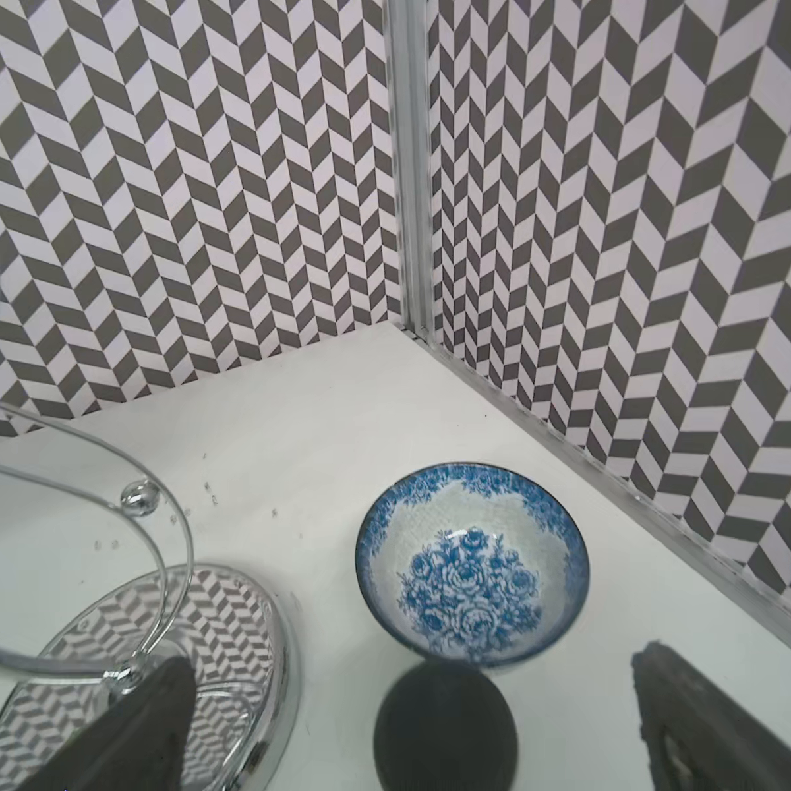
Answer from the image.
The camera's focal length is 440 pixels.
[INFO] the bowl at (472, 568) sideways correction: 4.9cm right
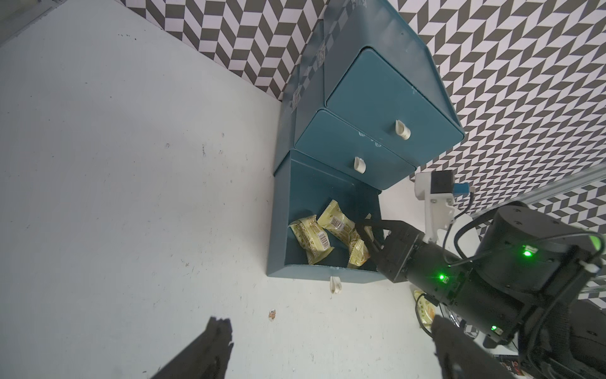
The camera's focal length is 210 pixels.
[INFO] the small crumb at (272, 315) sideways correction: 6.0cm left
